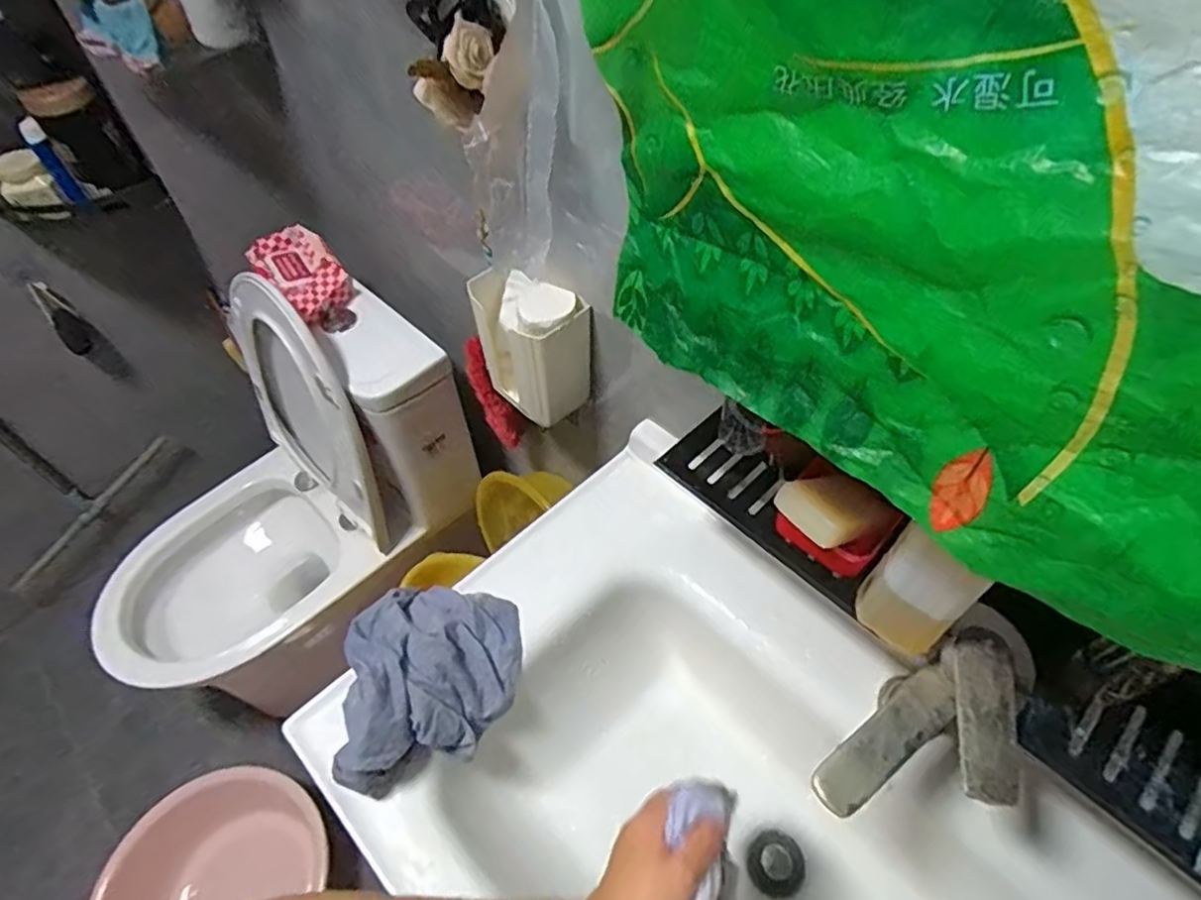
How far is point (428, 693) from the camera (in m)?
0.599
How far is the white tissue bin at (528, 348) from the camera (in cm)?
82.4
